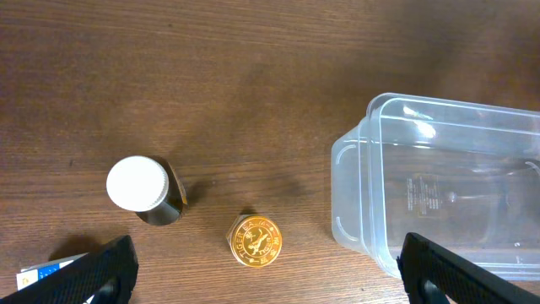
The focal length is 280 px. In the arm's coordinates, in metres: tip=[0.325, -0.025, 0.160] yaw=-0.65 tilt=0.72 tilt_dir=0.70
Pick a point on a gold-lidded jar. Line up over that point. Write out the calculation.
Gold-lidded jar: pixel (257, 241)
Where the gripper would land: (239, 233)
Error right in the image ≈ 0.014 m
Error up in the image ≈ -0.006 m
Image right, in the arm's axes = (cos(yaw), sin(yaw)) = (cos(-0.65), sin(-0.65)) = (0.796, -0.605)
Image up, in the arm's axes = (-sin(yaw), cos(yaw)) = (0.605, 0.796)
Move = error right × image right + error up × image up = 0.014 × (0.796, -0.605) + (-0.006) × (0.605, 0.796) = (0.008, -0.013) m
Goal = tip + move = (0.325, -0.025) + (0.008, -0.013) = (0.333, -0.038) m
Length of the move = √(0.008² + (-0.013)²) = 0.015 m
Lined up already (within 0.02 m)? 0.015 < 0.02, so yes
